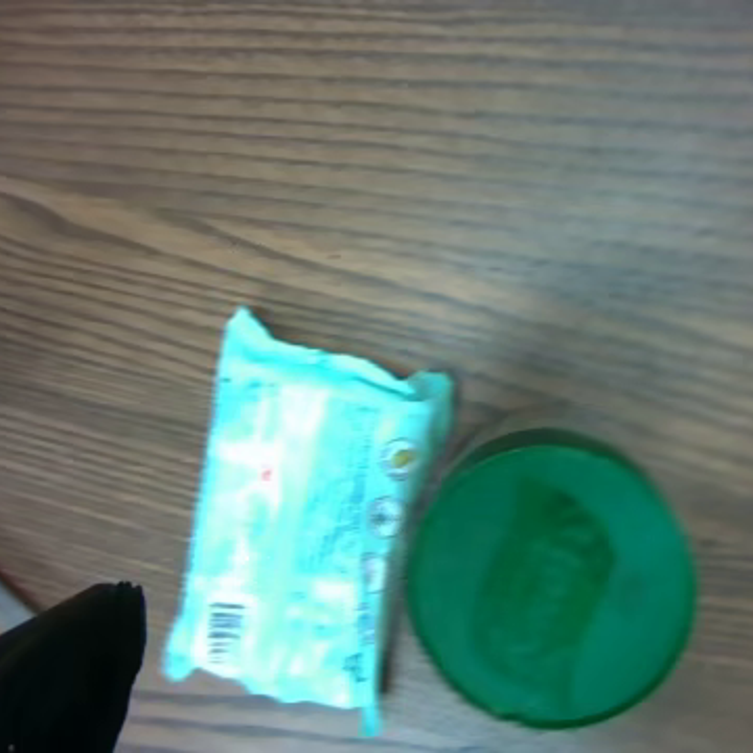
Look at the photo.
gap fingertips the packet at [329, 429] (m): 0.128
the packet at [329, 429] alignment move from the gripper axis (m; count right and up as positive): [-0.045, -0.034]
